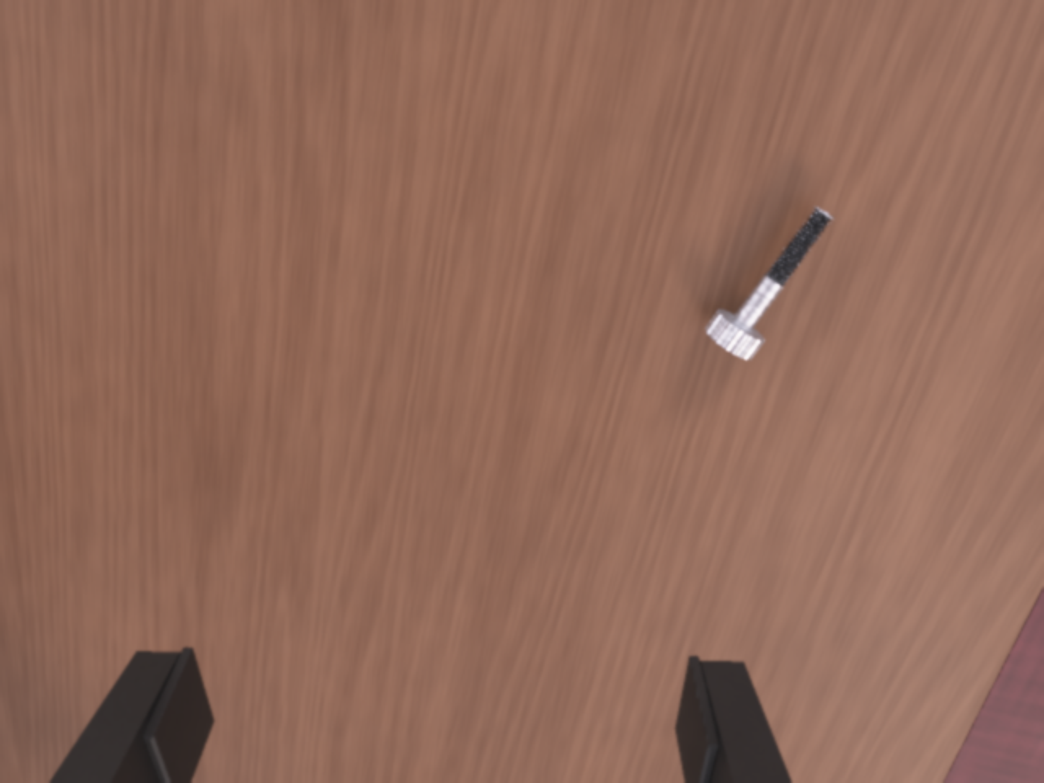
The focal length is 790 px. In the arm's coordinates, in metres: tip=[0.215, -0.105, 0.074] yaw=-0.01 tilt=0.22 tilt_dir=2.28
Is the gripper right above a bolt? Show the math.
Bolt: at (762, 294)
Where the gripper would land: (542, 393)
Gap right in the picture ≈ 0.056 m
Gap up in the picture ≈ 0.035 m
Picture right, in the arm's axes = (cos(yaw), sin(yaw)) = (cos(-0.01), sin(-0.01)) = (1.000, -0.010)
Picture up, in the arm's axes = (-sin(yaw), cos(yaw)) = (0.010, 1.000)
Move = gap right * picture right + gap up * picture up = 0.056 * (1.000, -0.010) + 0.035 * (0.010, 1.000) = (0.056, 0.034) m
Target = tip + move = (0.215, -0.105) + (0.056, 0.034) = (0.271, -0.071) m
Length of the move = sqrt(0.056^2 + 0.034^2) = 0.066 m
Lined up (within 0.02 m)? 0.066 >= 0.02, so no
